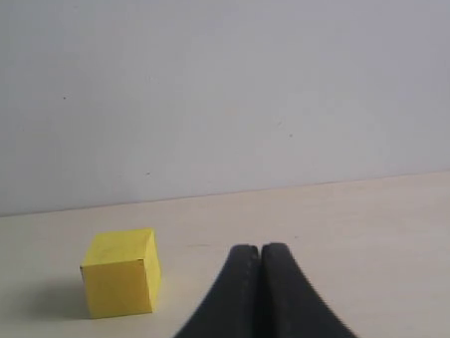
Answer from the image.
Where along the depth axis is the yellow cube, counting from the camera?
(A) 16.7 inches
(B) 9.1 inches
(A) 16.7 inches
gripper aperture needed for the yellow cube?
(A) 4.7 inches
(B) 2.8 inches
(B) 2.8 inches
